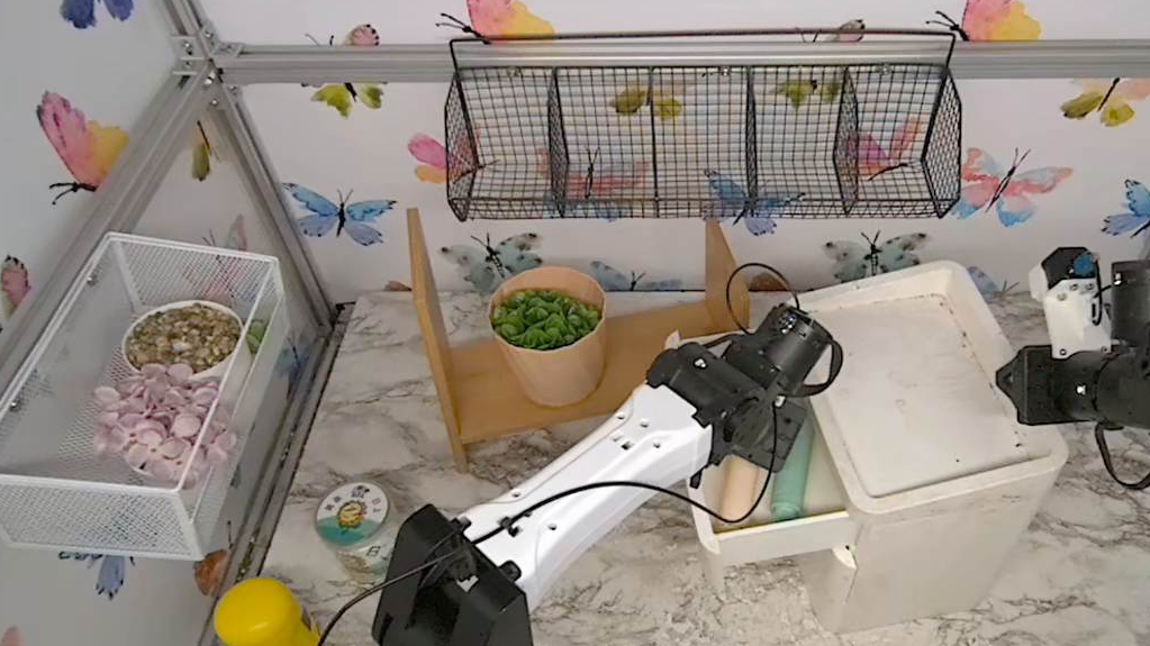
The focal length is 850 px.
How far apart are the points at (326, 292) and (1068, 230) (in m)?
1.05
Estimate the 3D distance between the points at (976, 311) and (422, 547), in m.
0.59
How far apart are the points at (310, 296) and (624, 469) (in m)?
0.84
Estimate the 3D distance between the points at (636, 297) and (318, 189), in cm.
45.3
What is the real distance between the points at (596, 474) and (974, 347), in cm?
47.9
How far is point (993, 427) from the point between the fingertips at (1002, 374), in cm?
5.4
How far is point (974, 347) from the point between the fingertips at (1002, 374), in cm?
5.7
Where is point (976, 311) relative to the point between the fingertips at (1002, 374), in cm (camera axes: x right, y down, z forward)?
-1.0, -6.4, 4.3
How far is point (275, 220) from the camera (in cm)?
109.9
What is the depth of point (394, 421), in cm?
110.8
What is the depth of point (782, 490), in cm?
82.1
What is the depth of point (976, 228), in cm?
116.8
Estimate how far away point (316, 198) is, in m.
1.12
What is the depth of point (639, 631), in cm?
92.5
